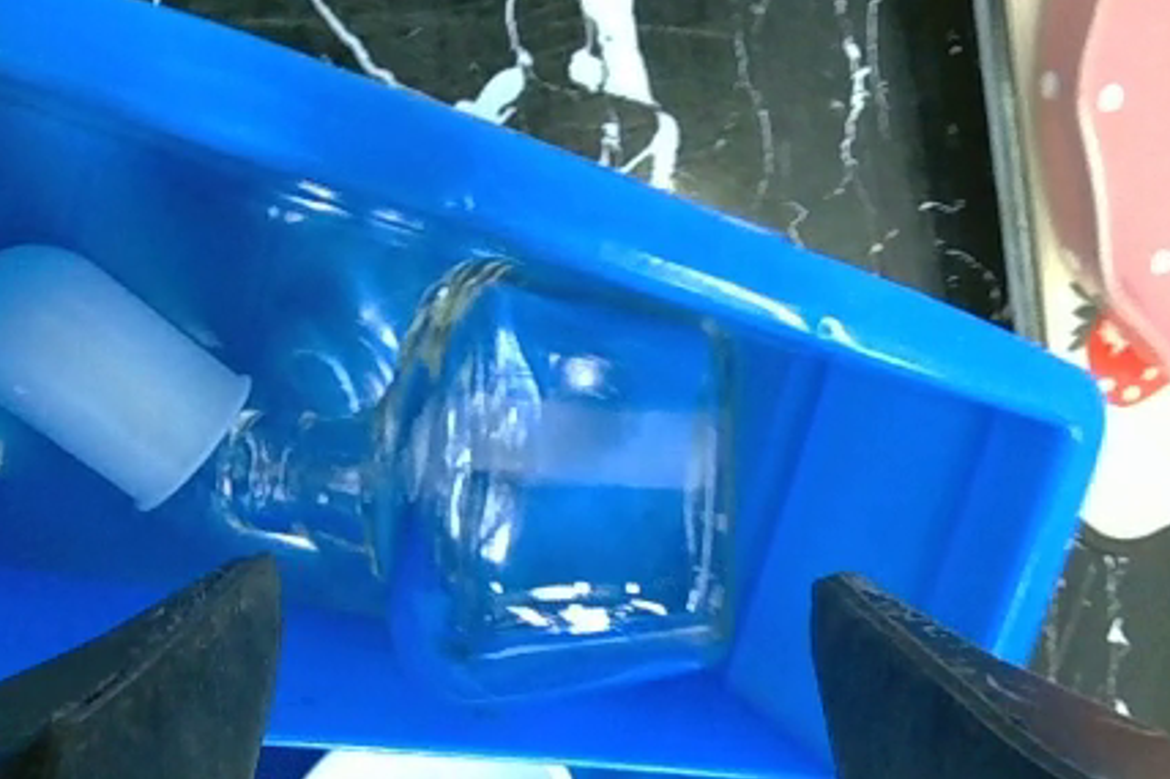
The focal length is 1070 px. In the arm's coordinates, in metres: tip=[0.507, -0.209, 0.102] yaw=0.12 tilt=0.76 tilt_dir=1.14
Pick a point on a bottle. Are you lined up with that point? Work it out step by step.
Bottle: at (534, 482)
Spot straight below the gripper: (507, 556)
Gap right in the image ~ 0.003 m
Gap up in the image ~ 0.012 m
Image right, in the arm's axes = (cos(yaw), sin(yaw)) = (cos(0.12), sin(0.12)) = (0.993, 0.120)
Image up, in the arm's axes = (-sin(yaw), cos(yaw)) = (-0.120, 0.993)
Move = gap right * image right + gap up * image up = 0.003 * (0.993, 0.120) + 0.012 * (-0.120, 0.993) = (0.002, 0.012) m
Goal = tip + move = (0.507, -0.209) + (0.002, 0.012) = (0.509, -0.197) m
Length of the move = sqrt(0.002**2 + 0.012**2) = 0.012 m
Lined up (within 0.02 m)? 0.012 < 0.02, so yes
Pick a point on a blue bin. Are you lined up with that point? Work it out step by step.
Blue bin: at (884, 425)
Spot straight below the gripper: (507, 556)
Gap right in the image ~ 0.094 m
Gap up in the image ~ 0.009 m
Image right, in the arm's axes = (cos(yaw), sin(yaw)) = (cos(0.12), sin(0.12)) = (0.993, 0.120)
Image up, in the arm's axes = (-sin(yaw), cos(yaw)) = (-0.120, 0.993)
Move = gap right * image right + gap up * image up = 0.094 * (0.993, 0.120) + 0.009 * (-0.120, 0.993) = (0.092, 0.020) m
Goal = tip + move = (0.507, -0.209) + (0.092, 0.020) = (0.599, -0.189) m
Length of the move = sqrt(0.092**2 + 0.020**2) = 0.094 m
Lined up (within 0.02 m)? 0.094 >= 0.02, so no
